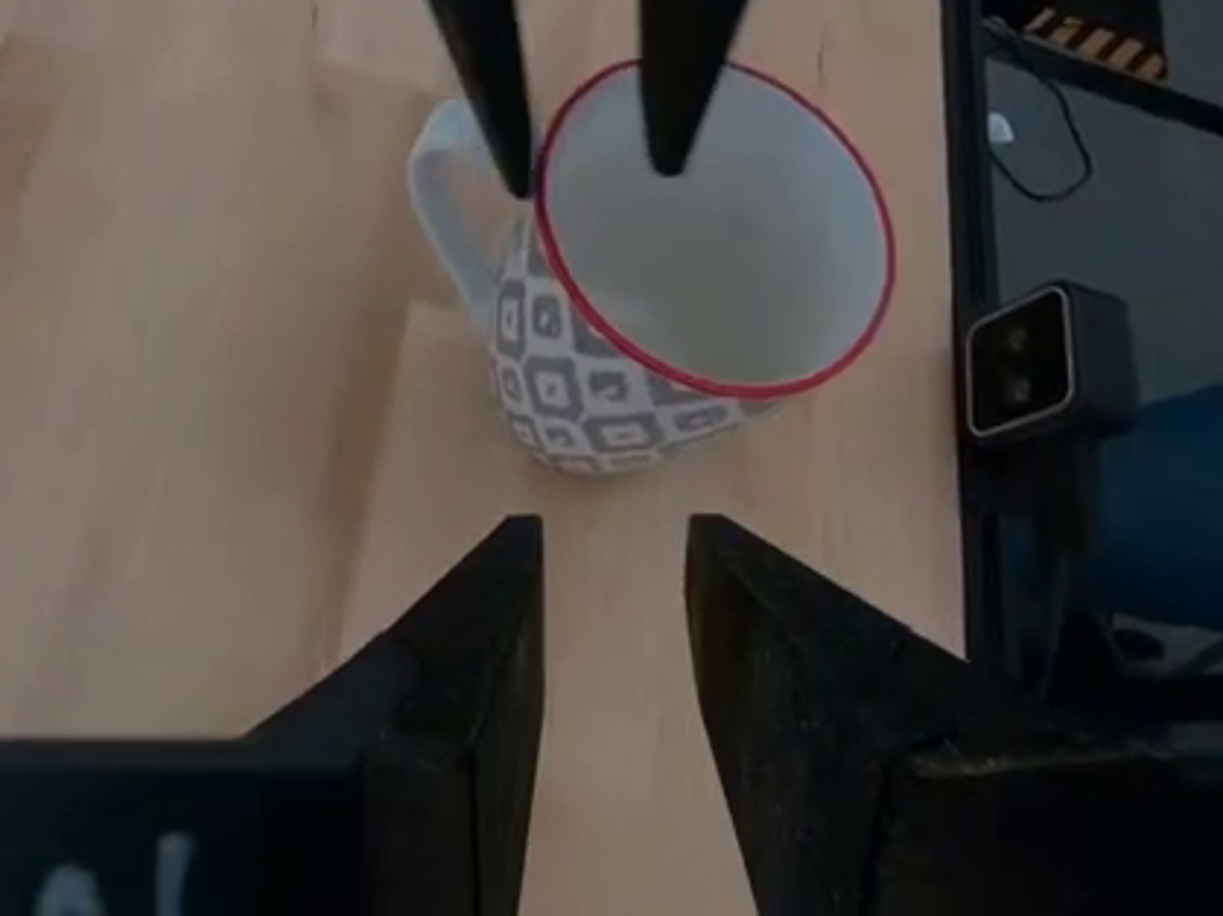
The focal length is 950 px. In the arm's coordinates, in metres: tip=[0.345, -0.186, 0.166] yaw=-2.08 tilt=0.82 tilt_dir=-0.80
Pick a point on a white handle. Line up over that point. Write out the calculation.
White handle: pixel (448, 226)
Where the gripper would land: (405, 715)
Gap right in the picture ≈ -0.006 m (measured parallel to the ground, though from here the point appears right of the landing spot)
Gap up in the picture ≈ 0.115 m
Picture right, in the arm's axes = (cos(yaw), sin(yaw)) = (cos(-2.08), sin(-2.08)) = (-0.487, -0.873)
Picture up, in the arm's axes = (-sin(yaw), cos(yaw)) = (0.873, -0.487)
Move = gap right · picture right + gap up · picture up = -0.006 · (-0.487, -0.873) + 0.115 · (0.873, -0.487) = (0.103, -0.051) m
Goal = tip + move = (0.345, -0.186) + (0.103, -0.051) = (0.448, -0.237) m
Distance to move = √(0.103² + (-0.051)²) = 0.115 m
Lined up to begin with (within 0.02 m)? 0.115 ≥ 0.02, so no
